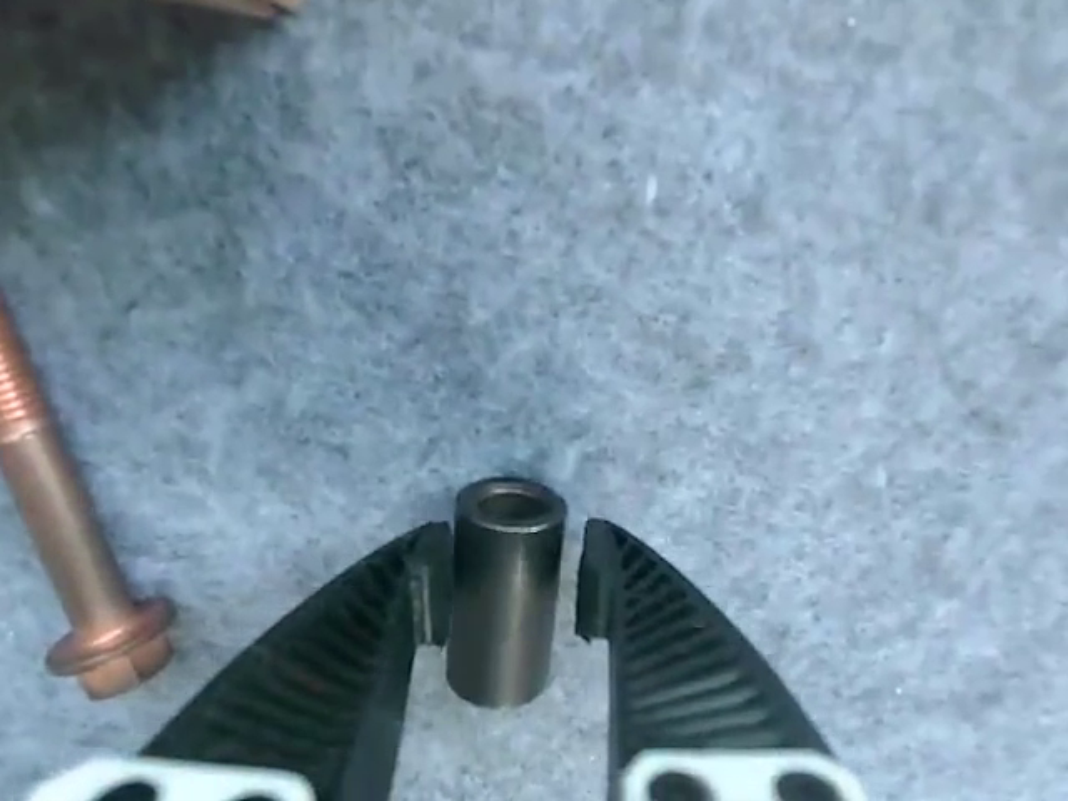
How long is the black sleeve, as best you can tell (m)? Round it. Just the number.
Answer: 0.03
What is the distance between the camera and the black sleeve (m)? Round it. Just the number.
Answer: 0.11
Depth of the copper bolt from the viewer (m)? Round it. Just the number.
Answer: 0.12
